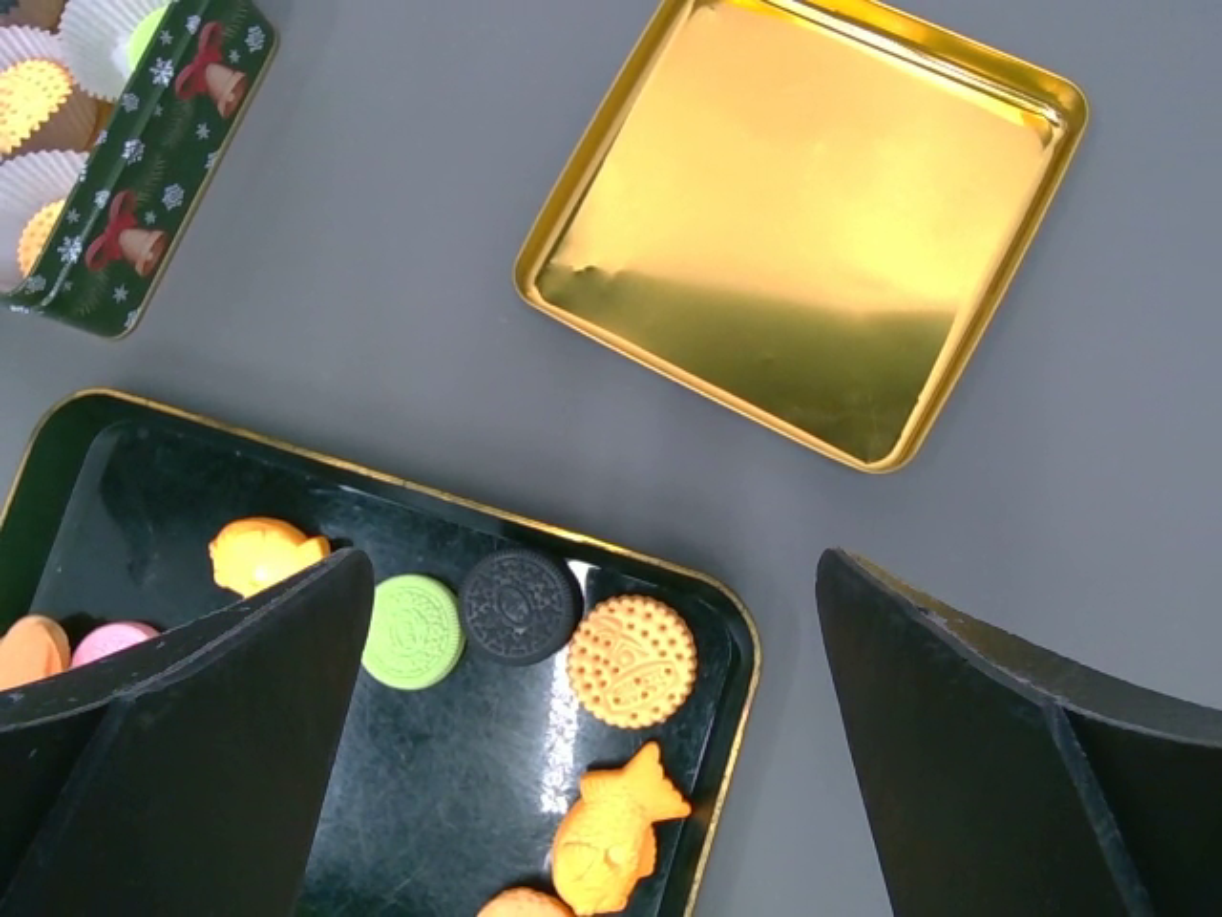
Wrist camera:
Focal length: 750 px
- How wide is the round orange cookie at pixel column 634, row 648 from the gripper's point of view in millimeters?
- 47 mm
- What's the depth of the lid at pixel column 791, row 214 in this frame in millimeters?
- 302 mm
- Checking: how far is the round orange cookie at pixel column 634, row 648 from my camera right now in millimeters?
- 276 mm
